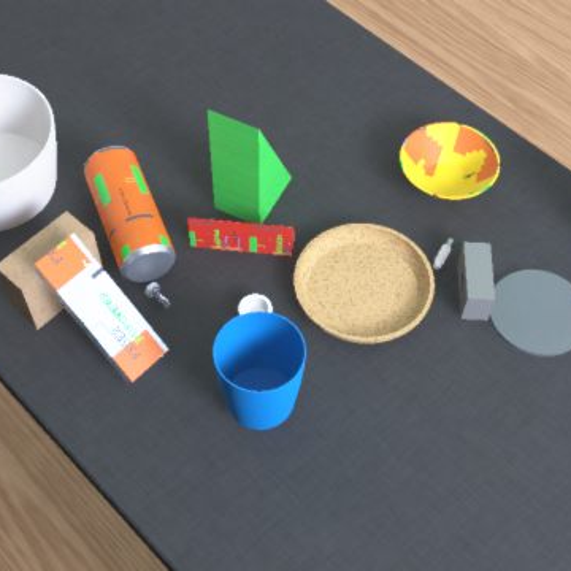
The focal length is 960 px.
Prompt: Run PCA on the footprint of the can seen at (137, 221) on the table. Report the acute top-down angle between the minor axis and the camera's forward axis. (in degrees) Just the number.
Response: 68

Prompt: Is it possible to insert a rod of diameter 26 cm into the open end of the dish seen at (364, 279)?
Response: No.

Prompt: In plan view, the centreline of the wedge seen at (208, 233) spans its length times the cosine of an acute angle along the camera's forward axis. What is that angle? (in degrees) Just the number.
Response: 86

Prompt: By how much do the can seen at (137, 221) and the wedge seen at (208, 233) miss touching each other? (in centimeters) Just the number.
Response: 2

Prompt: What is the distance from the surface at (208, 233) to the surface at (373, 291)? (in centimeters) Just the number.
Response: 16

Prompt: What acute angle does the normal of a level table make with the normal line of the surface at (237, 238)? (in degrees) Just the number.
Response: 90

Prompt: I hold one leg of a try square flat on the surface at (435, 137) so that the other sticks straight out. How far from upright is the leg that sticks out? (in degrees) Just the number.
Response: 52

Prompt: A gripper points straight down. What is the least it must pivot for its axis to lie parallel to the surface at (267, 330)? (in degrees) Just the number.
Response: 4

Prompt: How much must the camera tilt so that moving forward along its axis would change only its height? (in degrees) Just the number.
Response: 33

